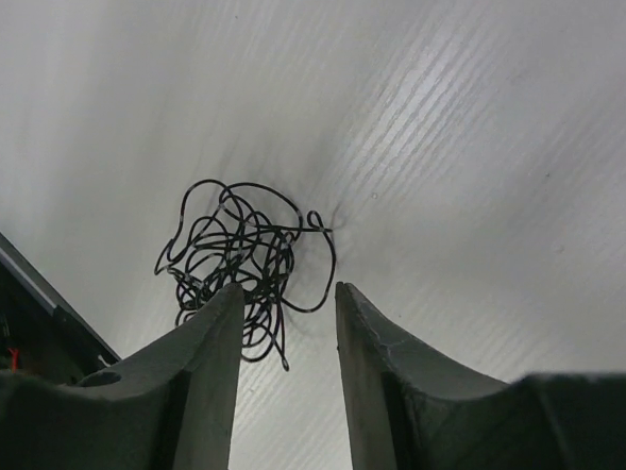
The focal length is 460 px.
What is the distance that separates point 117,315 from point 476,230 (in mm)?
215

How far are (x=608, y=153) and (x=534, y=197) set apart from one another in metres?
0.024

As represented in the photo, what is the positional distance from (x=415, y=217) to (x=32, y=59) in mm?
233

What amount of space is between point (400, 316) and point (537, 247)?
58mm

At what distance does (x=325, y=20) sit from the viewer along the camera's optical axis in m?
0.173

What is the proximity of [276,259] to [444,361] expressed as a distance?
128 millimetres

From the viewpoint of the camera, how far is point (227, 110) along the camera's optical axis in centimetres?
20.3

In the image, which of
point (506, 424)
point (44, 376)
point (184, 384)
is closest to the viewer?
point (506, 424)

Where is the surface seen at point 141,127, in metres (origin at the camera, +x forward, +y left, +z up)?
(0.229, 0.087, 0.055)

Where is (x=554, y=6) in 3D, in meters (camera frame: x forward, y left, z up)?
(0.141, -0.072, 0.069)

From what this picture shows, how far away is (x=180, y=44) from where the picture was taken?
206 mm

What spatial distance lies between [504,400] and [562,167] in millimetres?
135

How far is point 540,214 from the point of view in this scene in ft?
0.513

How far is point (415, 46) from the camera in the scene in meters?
0.162

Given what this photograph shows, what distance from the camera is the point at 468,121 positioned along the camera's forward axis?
16.0 centimetres

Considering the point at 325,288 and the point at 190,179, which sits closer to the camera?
the point at 325,288

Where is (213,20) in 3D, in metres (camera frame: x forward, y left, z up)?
(0.195, 0.043, 0.092)

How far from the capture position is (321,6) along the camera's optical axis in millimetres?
173

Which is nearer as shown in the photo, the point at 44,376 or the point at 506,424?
the point at 506,424

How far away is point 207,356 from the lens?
86mm

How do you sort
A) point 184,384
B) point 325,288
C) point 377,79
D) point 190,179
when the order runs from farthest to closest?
point 190,179 → point 325,288 → point 377,79 → point 184,384

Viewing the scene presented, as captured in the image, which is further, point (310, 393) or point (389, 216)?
point (310, 393)

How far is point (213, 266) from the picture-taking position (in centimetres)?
22.7
